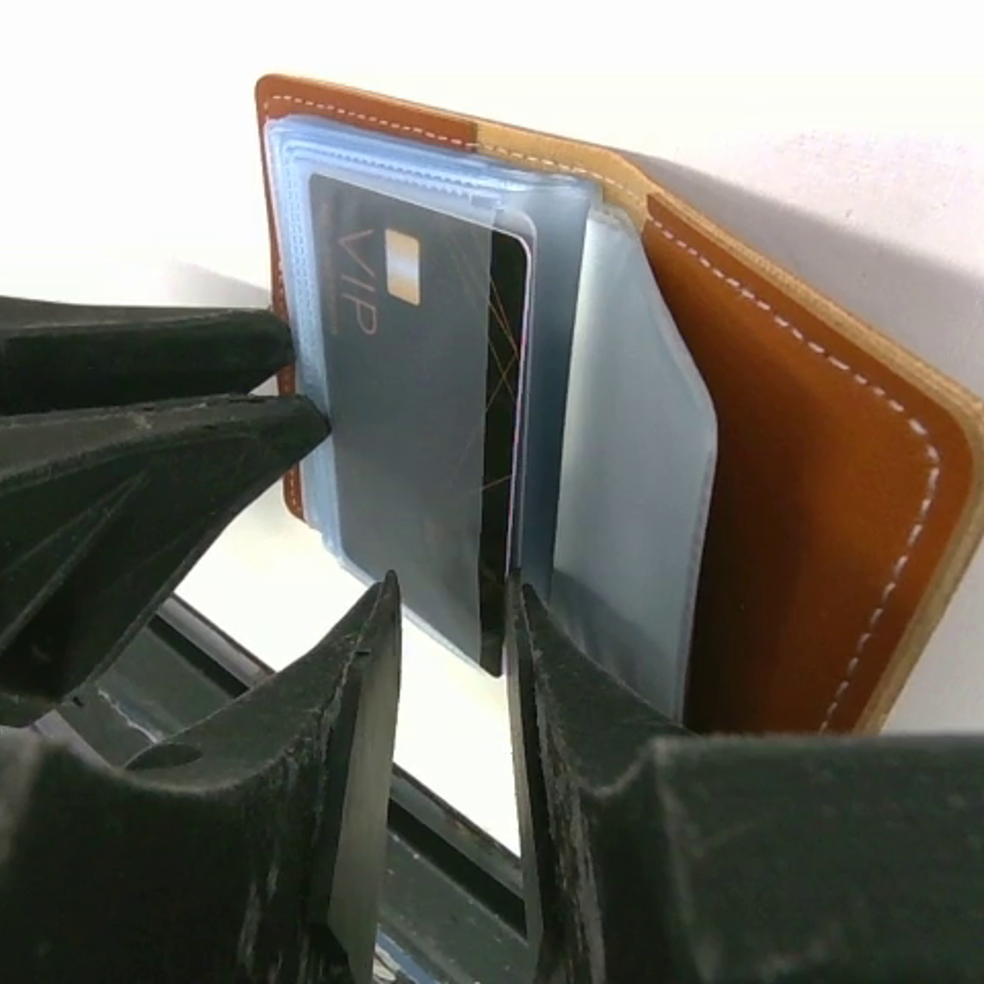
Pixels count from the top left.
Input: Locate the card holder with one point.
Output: 788,472
